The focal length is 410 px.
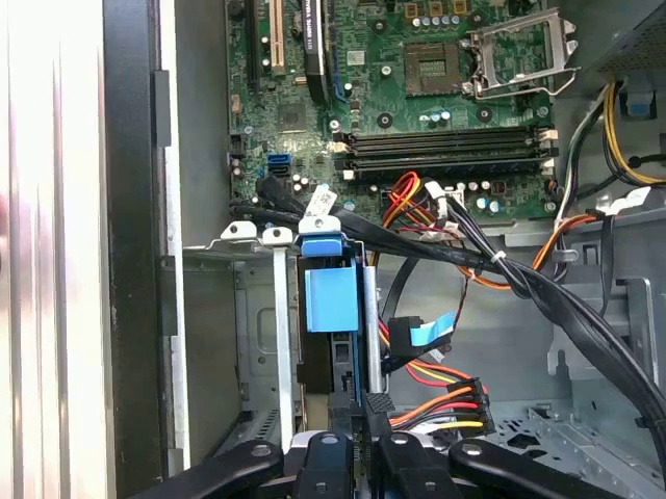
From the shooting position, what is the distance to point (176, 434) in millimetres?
162

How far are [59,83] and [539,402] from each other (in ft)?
1.557

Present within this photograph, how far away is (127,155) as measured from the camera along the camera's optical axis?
0.161 metres

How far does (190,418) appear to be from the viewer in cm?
16.9

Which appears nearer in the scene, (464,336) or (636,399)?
(636,399)

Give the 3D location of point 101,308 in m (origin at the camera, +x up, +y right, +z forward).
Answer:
(-0.045, -0.191, 0.342)

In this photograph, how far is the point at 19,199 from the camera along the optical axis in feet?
1.144

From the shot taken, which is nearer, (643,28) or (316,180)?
(643,28)

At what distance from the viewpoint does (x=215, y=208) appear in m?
0.268

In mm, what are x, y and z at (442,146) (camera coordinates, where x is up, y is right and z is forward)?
(80, 83, 306)

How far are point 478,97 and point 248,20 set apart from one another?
0.187 m

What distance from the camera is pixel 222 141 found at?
29.8cm

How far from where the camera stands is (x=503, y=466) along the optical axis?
103 millimetres

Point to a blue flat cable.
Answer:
(432,333)

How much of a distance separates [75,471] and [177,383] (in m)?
0.263

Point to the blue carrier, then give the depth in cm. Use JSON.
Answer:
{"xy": [333, 296], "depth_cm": 17.2}

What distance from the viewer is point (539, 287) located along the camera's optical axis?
240 millimetres

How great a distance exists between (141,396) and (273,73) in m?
0.253

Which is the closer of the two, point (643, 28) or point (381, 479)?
point (381, 479)
